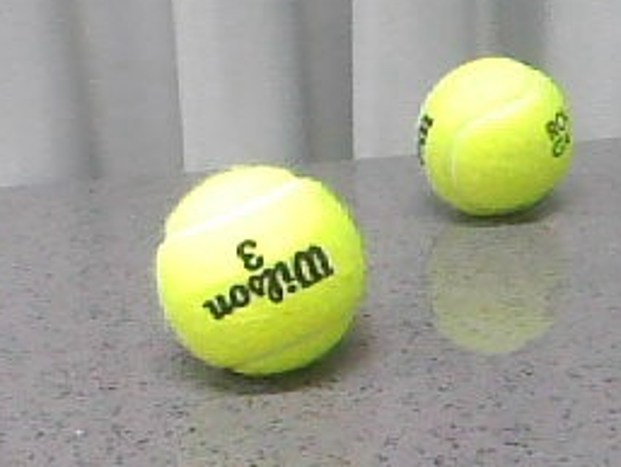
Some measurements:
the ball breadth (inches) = 2.7
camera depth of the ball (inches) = 14.6
